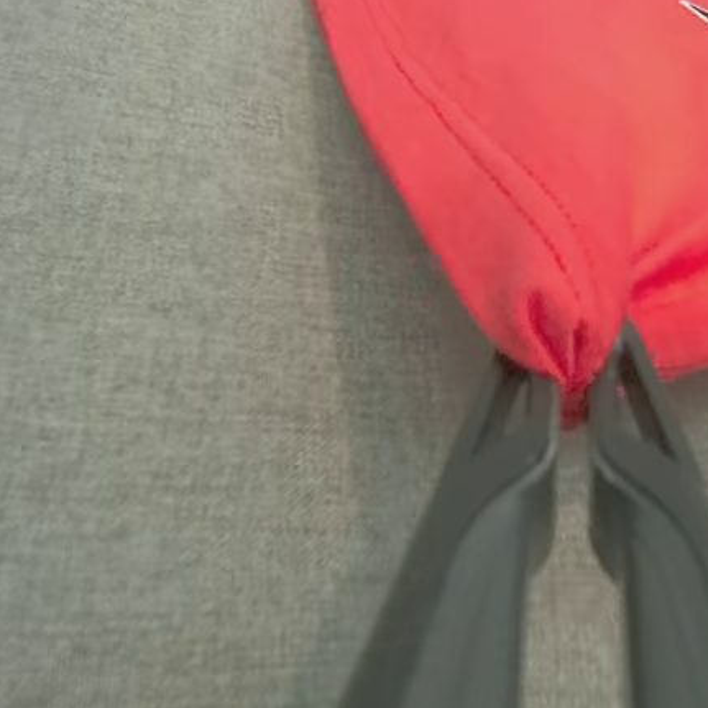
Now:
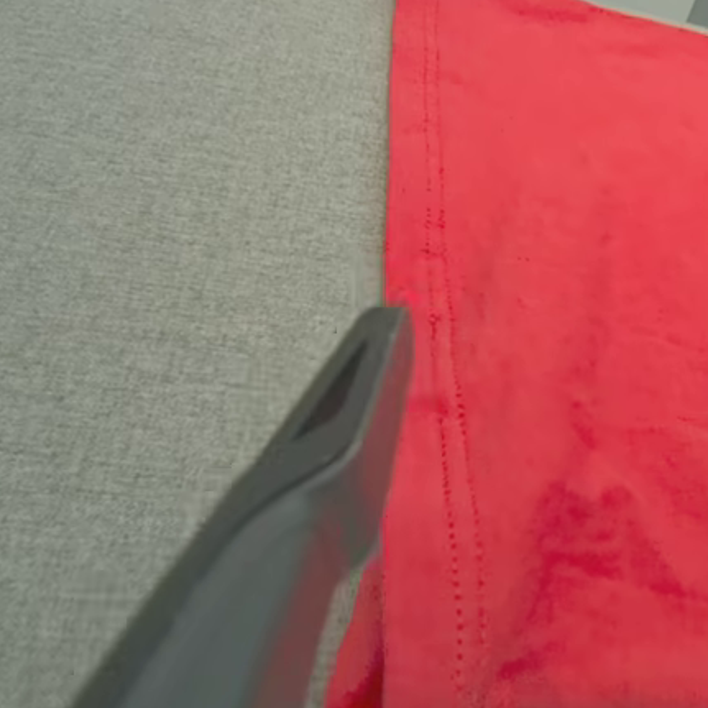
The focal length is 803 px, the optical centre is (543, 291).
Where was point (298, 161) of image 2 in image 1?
[28, 474]
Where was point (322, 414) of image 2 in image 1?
on the gripper
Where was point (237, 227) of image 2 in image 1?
out of view
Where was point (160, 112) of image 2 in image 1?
out of view
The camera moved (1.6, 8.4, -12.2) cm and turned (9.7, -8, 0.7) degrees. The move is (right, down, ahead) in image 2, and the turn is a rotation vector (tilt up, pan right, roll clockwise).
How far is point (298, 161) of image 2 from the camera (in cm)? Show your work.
In image 1: (28, 474)
Lens distortion: too large to triangulate
Depth: about 23.5 cm
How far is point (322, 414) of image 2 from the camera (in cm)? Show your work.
In image 1: it moves with the camera, so can't triangulate
Depth: about 8.7 cm
